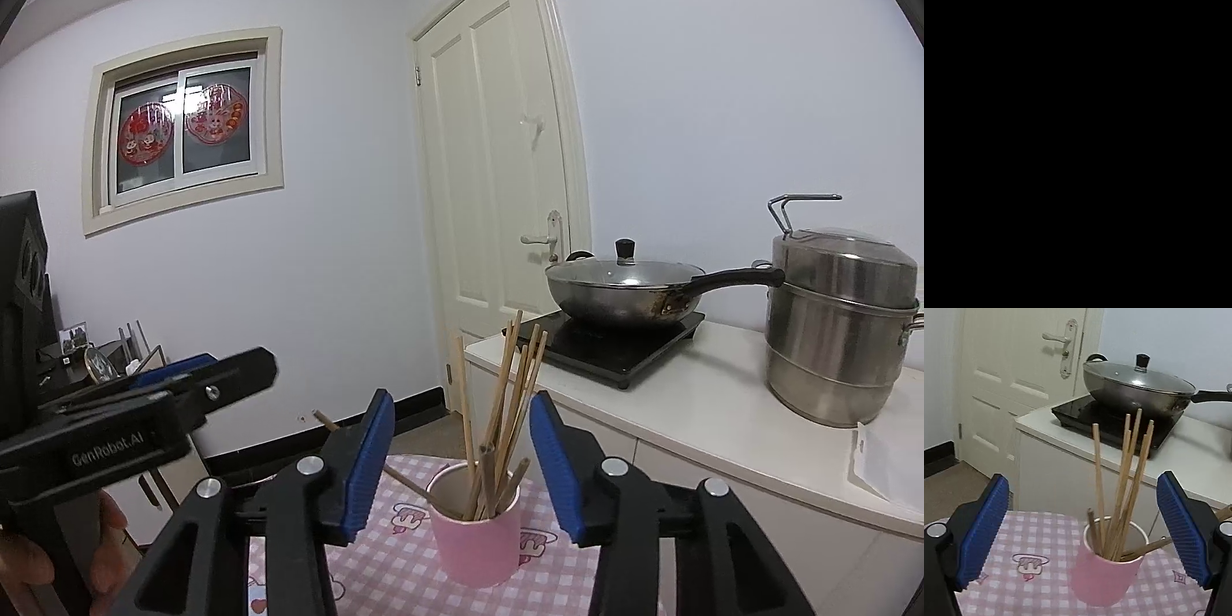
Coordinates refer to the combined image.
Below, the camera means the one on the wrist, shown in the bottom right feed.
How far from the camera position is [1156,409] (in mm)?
609

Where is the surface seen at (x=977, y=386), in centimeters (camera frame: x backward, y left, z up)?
(-142.7, 58.3, 41.3)

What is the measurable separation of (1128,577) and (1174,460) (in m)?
0.364

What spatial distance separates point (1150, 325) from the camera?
33.07 inches

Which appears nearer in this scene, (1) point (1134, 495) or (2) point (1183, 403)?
(1) point (1134, 495)

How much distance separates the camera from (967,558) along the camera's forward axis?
7.4 cm

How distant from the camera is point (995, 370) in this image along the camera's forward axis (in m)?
1.306

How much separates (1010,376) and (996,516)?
1277mm

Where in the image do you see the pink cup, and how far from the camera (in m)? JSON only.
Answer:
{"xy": [1106, 575], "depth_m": 0.291}

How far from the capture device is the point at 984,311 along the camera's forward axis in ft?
3.938

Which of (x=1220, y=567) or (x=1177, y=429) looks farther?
(x=1177, y=429)

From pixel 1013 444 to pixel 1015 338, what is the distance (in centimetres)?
56.2

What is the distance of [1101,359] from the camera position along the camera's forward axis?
33.06 inches

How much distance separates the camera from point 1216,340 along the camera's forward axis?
29.30 inches

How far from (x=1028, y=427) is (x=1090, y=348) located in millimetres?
524

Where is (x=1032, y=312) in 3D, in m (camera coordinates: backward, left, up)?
(-1.058, 0.209, 0.662)

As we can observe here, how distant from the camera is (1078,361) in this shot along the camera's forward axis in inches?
40.78

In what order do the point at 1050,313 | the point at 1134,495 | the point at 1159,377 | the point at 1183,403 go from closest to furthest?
the point at 1134,495, the point at 1183,403, the point at 1159,377, the point at 1050,313
